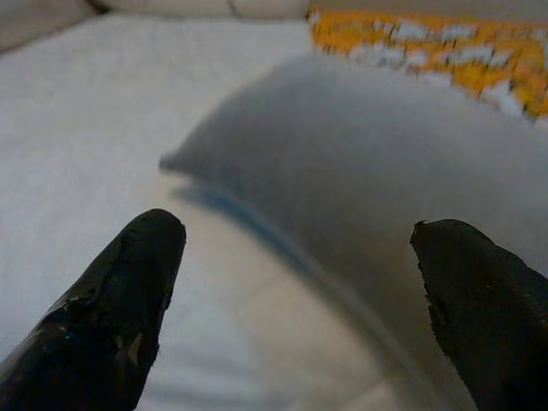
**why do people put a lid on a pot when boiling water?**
the lid traps heat so the water boils faster.

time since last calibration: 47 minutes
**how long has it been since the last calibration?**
it's been 47 minutes since the last calibration.

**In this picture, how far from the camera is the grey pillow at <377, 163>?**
238 millimetres

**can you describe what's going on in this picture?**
two dark gripper fingers reach in from the bottom corners over a pale fabric surface. a grey cushion takes up much of the right side, with a patterned yellow-orange and white item behind it. the whole view is pretty blurry.

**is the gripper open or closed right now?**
it's open, with a wide gap between the two fingers.

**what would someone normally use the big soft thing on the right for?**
it's normally used for resting your head or leaning back on comfortably.

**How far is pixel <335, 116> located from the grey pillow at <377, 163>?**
58 millimetres

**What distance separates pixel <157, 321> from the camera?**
73 millimetres

